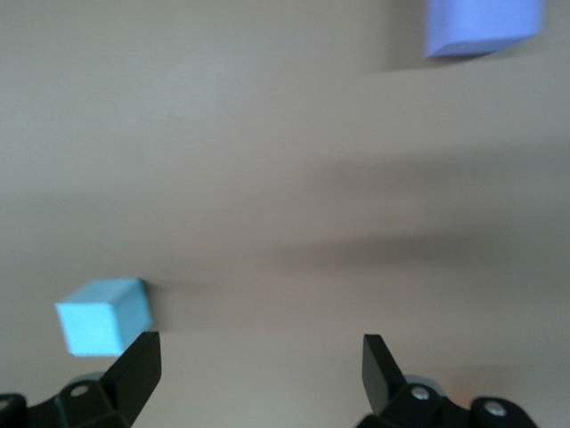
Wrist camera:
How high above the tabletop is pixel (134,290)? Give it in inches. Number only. 0.7
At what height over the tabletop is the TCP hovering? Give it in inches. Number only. 8.1
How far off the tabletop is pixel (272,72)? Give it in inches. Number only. 0.0
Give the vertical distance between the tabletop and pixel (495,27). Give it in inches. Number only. 2.3
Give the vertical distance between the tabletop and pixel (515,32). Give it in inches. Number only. 2.3
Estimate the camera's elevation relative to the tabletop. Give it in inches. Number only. 13.6
